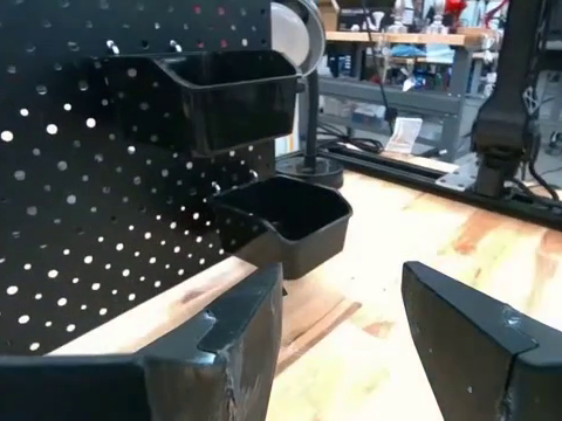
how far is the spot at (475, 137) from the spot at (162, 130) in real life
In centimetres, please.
approx 48.8 cm
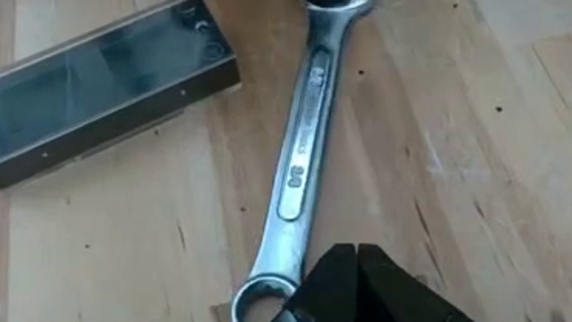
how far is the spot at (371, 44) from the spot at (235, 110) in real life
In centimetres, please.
approx 4.2 cm
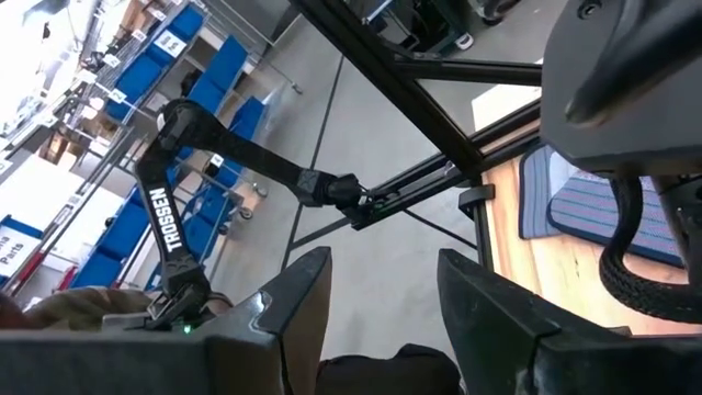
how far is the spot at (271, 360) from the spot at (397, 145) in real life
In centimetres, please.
approx 235.0 cm
